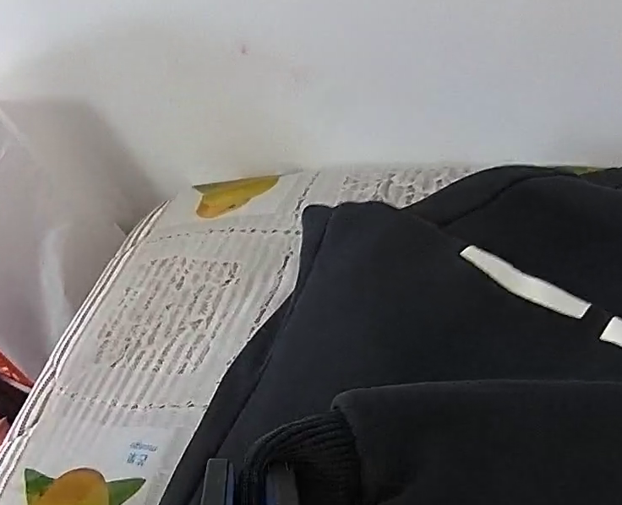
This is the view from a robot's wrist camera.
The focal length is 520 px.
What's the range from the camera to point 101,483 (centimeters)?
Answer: Approximately 21.5 cm.
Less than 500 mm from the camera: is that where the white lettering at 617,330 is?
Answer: yes
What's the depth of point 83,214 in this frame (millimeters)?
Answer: Looks like 380 mm.
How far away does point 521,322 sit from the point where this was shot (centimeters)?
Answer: Around 19.7 cm.
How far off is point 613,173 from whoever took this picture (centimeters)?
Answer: Approximately 27.0 cm.
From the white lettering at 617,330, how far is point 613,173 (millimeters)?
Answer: Straight line: 122 mm.
